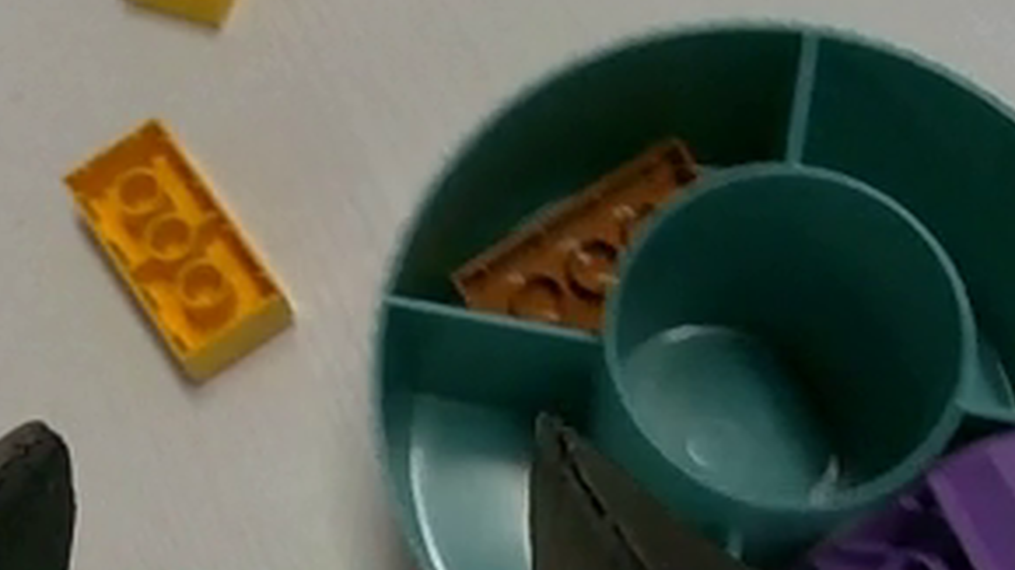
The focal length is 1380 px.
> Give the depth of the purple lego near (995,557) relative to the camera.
~23.9 centimetres
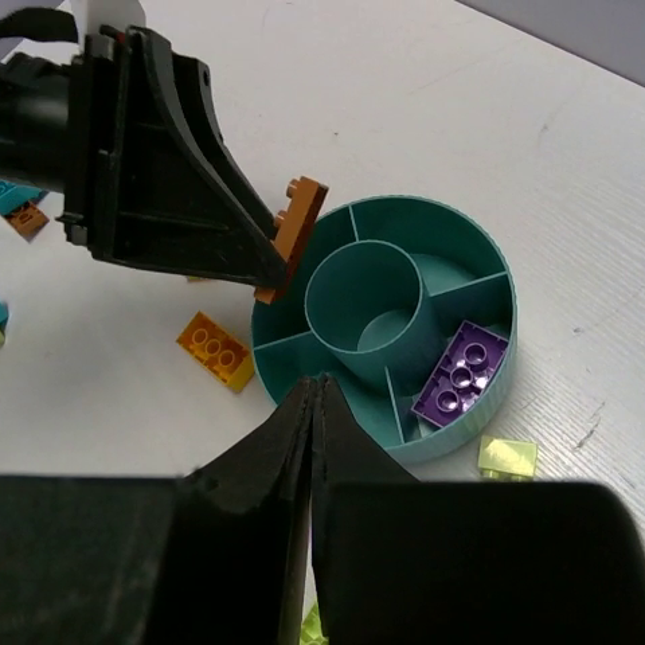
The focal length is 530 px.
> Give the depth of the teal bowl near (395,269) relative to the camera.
~29.4 centimetres
